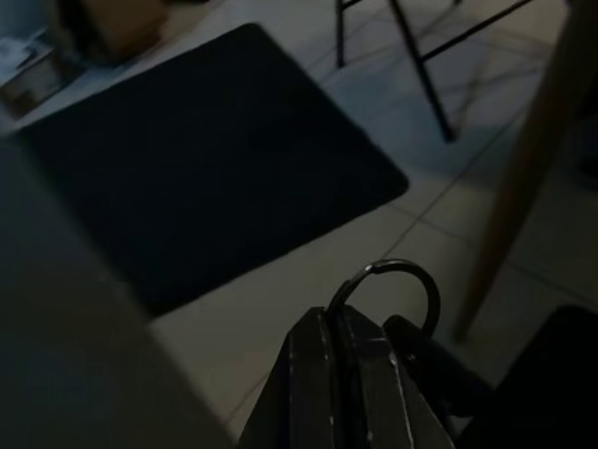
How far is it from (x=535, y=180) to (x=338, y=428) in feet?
2.175

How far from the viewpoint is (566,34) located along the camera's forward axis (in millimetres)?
567

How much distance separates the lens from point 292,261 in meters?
1.058

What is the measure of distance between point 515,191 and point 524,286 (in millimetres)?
298

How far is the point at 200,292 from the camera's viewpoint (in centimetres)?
103.7

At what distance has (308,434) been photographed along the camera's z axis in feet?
0.245

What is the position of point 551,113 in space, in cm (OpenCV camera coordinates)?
(26.7, -11.7, 60.8)

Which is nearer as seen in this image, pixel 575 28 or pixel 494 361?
pixel 575 28

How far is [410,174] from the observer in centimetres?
113.5

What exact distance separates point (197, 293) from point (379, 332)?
3.194ft

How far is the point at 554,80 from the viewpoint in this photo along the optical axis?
0.593m

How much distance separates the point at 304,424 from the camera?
0.076 m

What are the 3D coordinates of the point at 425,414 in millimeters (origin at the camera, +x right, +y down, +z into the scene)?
(18, 26, 76)

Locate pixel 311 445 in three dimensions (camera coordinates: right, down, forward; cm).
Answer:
(0.2, 2.9, 7.4)

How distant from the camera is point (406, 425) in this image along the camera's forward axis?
0.240ft

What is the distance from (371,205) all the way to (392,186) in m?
0.071

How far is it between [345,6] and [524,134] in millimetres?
766

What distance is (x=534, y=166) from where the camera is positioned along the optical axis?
0.658 metres
